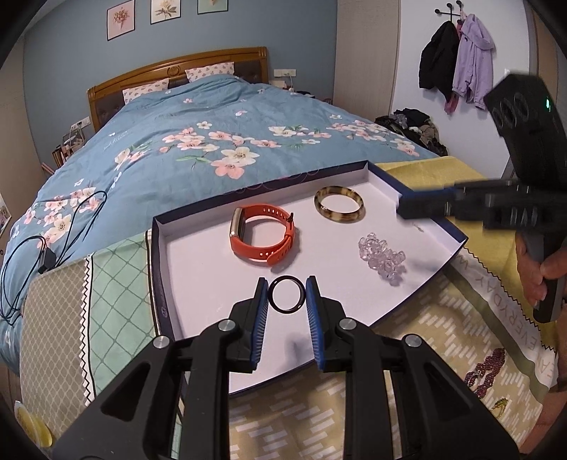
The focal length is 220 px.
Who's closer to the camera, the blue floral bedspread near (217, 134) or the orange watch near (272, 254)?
the orange watch
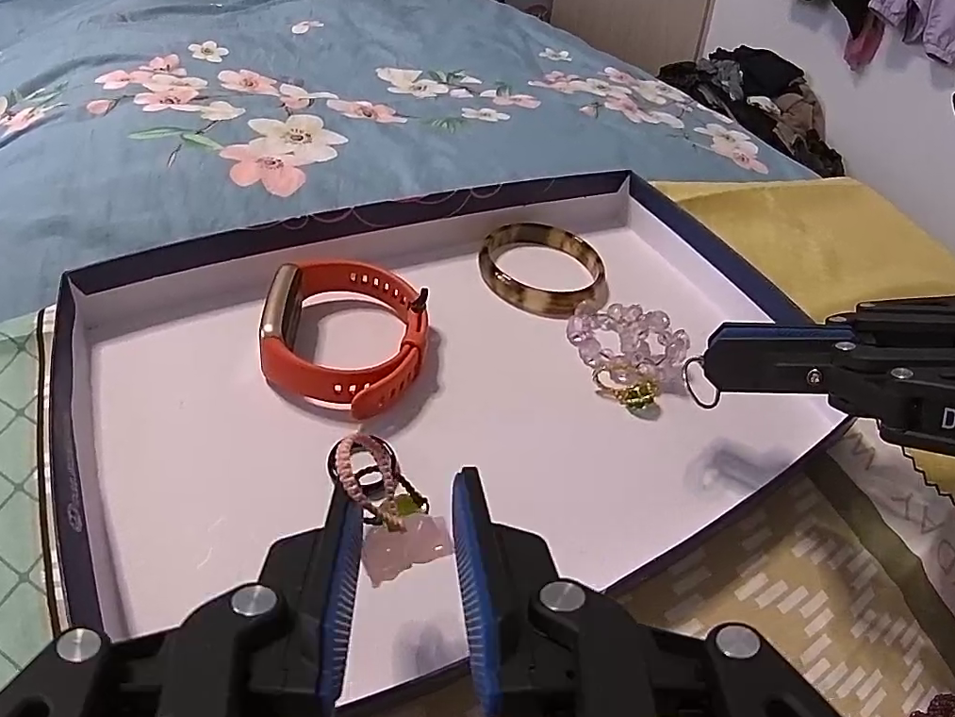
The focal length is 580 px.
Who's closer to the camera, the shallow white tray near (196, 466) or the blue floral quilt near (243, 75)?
the shallow white tray
